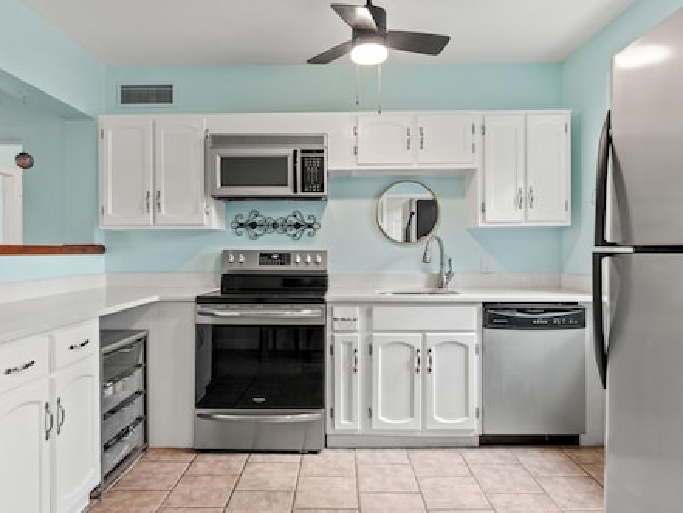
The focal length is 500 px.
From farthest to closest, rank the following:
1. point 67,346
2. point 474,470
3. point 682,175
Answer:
1. point 474,470
2. point 67,346
3. point 682,175

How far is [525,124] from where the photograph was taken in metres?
3.38

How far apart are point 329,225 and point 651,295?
2703 mm

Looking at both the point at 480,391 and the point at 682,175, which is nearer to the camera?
the point at 682,175

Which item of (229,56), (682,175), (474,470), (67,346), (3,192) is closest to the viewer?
(682,175)

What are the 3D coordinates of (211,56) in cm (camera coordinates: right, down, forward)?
(-92, -142, 354)

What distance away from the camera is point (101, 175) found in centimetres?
339

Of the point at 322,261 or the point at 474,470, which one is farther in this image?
the point at 322,261

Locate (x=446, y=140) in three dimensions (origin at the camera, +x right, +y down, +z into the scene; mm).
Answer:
(702, -778, 3370)

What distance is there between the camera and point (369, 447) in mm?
3116

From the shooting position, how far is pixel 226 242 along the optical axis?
3.73 meters

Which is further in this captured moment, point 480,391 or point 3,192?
point 3,192

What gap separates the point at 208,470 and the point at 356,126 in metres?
2.30

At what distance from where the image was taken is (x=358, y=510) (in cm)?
239

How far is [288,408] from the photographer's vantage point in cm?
306

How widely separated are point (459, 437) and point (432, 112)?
6.84 ft

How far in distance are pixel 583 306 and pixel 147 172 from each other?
2937 mm

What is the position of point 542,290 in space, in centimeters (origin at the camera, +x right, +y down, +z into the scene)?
(142, 24, 359)

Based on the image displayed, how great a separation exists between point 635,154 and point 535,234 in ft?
8.62

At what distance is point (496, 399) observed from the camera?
3.11m

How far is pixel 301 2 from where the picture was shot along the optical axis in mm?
2758

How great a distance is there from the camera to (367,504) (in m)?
2.44

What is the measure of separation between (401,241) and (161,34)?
212 centimetres
